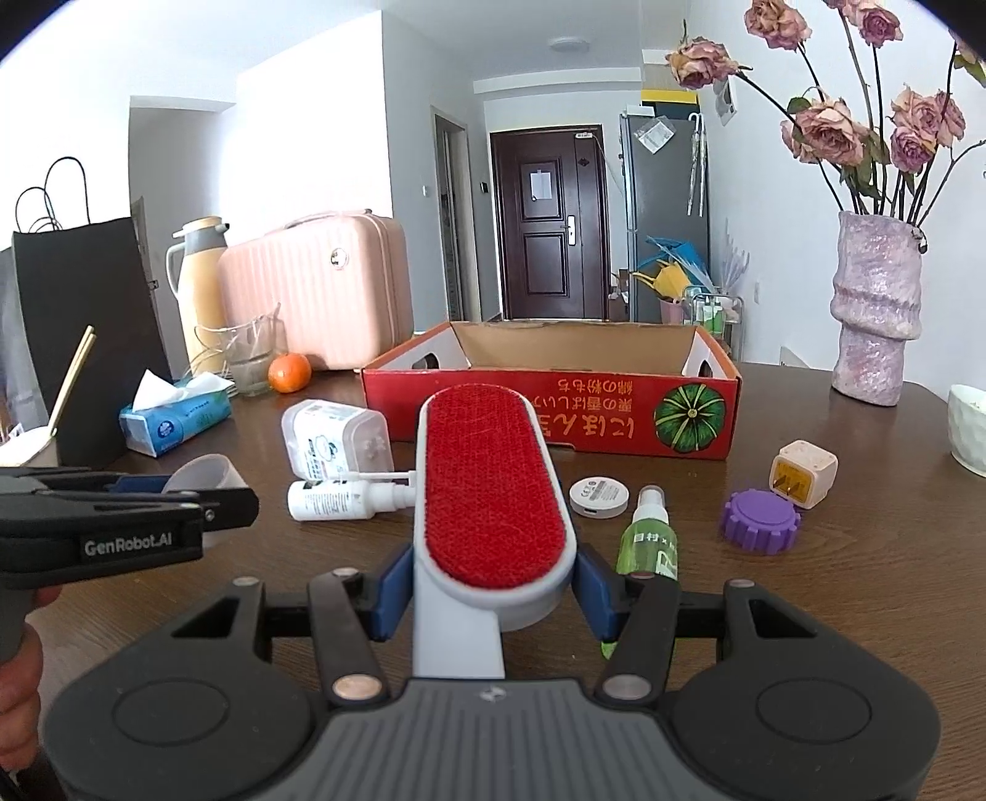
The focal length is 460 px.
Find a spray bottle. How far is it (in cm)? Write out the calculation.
Position in the image: (346, 496)
Endpoints: (350, 473), (352, 520)
Size in the image = sqrt((352 - 350)^2 + (520 - 473)^2) = 47 px
True size: about 3.2 cm
Depth = focal length * true size / size in the image = 460 * 3.2 / 47 = 31.3 cm
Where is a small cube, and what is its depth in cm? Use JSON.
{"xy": [805, 471], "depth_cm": 26.8}
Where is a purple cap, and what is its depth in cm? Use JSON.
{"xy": [761, 517], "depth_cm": 24.8}
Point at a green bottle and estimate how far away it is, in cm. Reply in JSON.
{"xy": [649, 543], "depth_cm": 22.2}
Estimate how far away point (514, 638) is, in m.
0.211
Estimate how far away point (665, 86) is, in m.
2.602
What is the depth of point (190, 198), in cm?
286.4
